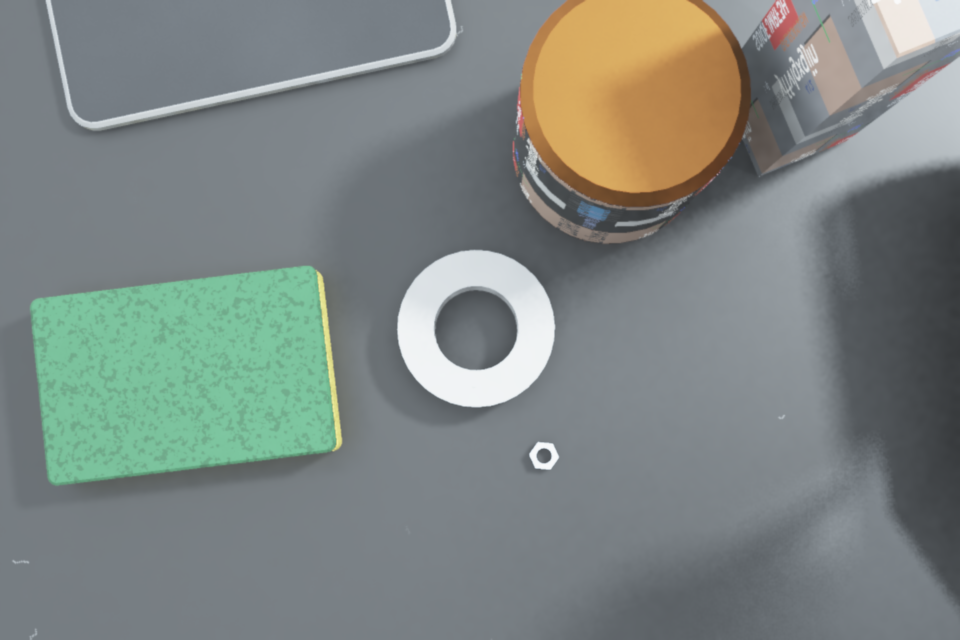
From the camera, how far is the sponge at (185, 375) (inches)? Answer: 22 in
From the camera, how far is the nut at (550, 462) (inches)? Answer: 22 in
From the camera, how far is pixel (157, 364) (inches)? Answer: 22 in
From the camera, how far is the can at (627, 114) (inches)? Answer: 18 in
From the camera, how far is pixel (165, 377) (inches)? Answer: 22 in
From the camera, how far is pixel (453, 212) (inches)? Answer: 23 in
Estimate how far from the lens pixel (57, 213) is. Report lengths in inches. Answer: 23 in
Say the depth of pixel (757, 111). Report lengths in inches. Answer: 21 in
